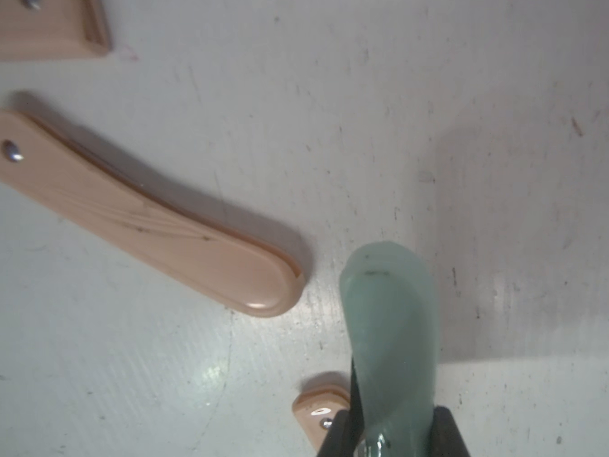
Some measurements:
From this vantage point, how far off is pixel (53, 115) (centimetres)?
Depth: 10.8 cm.
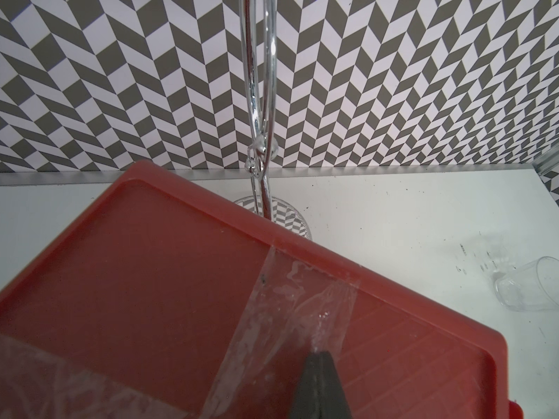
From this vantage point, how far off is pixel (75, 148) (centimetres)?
Depth: 36.9 cm.
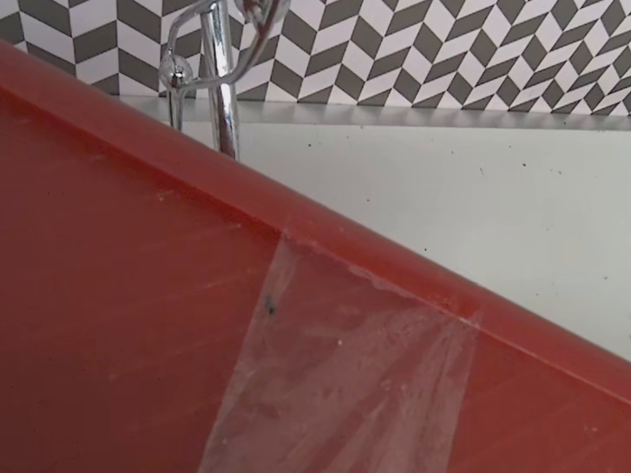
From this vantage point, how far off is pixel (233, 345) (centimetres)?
Depth: 11.6 cm.
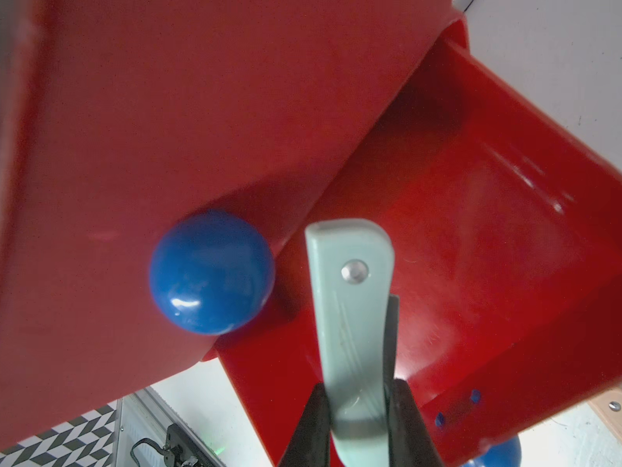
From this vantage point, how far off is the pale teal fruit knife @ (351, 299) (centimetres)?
Depth: 7.0 cm.
